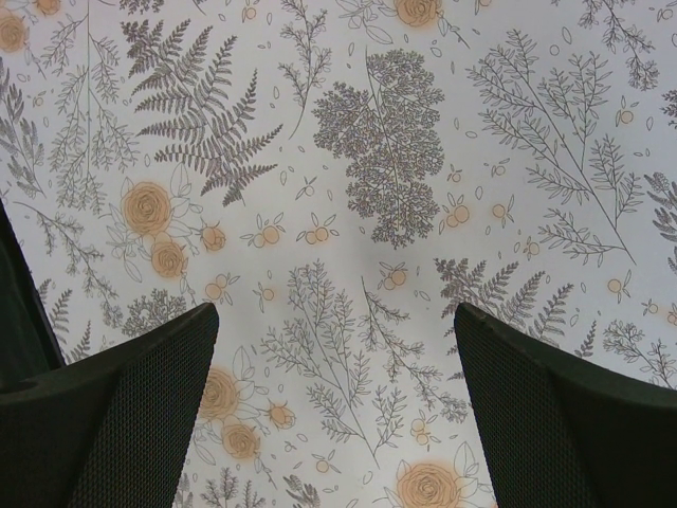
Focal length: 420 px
Q1. The point at (413,477) — depth? I need it in inches. Round it.
A1. The point at (413,477) sits about 12 inches away.

Q2. Report the depth value at the floral table cover at (349,212). I need it in inches. Round it.
A2. Roughly 11 inches.

Q3. The point at (86,310) and the floral table cover at (349,212): distance? I need it in inches. Round it.
A3. They're about 9 inches apart.

Q4. What is the distance between the camera and the point at (642,360)? I need it in inches. Round it.
A4. The camera is 11 inches from the point at (642,360).

Q5. What's the distance to the point at (325,259) from the camera position? I need it in inches. Round it.
A5. The depth is 12 inches.

